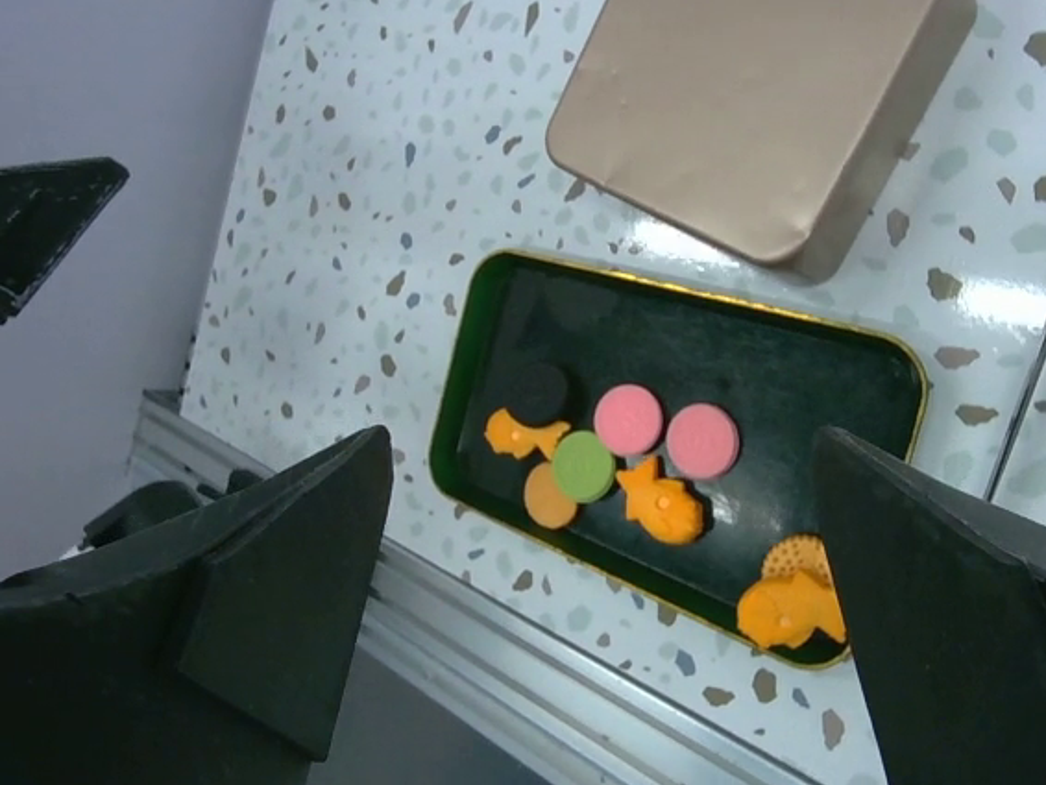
Would turning the camera to the right make the tan lid drift toward the edge of the frame?
no

Does the green round sit sideways between the tan lid and the image's right edge?
no

